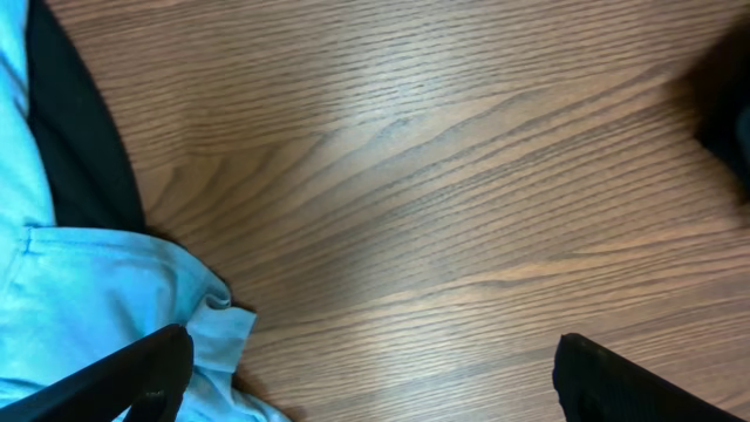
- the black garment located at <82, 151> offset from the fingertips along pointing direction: 141 mm
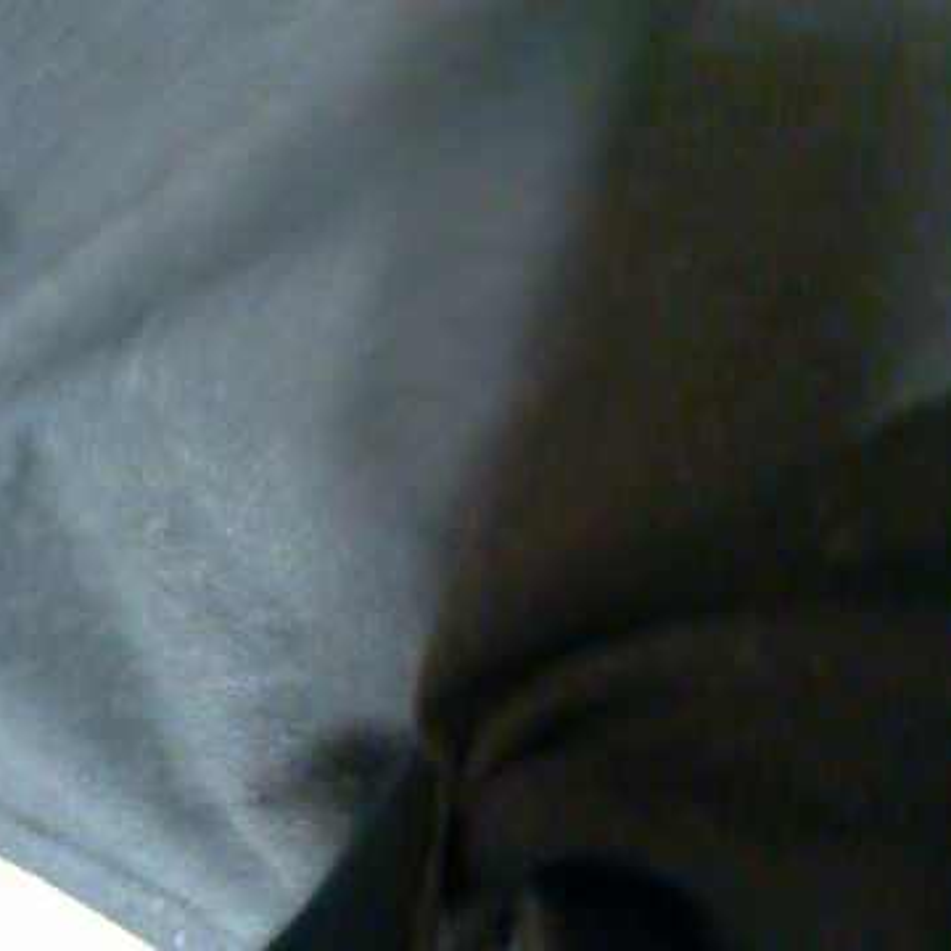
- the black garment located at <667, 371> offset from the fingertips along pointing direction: 14 mm
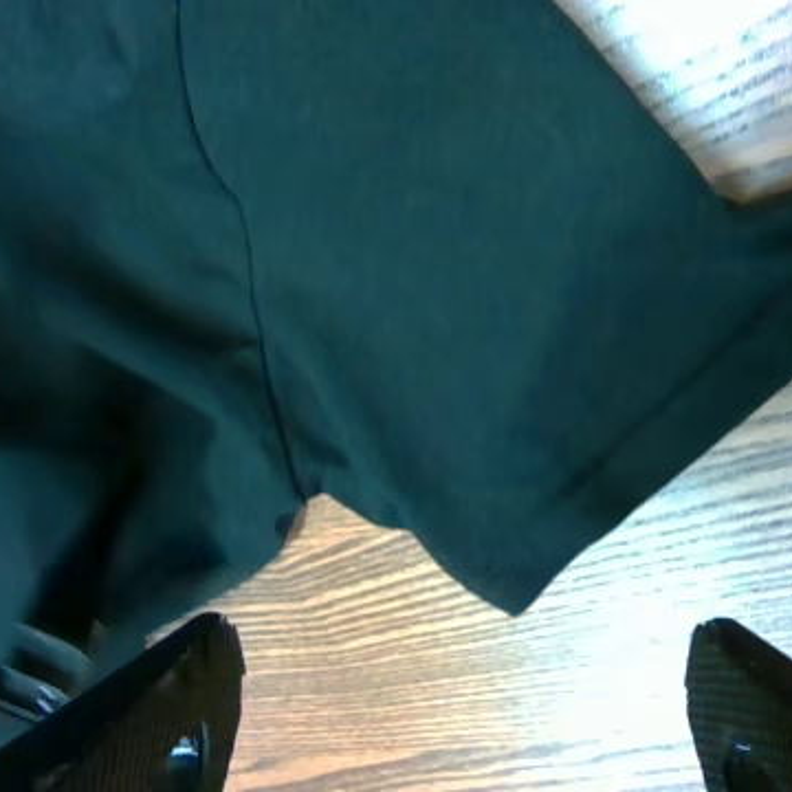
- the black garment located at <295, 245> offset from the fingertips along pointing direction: 125 mm
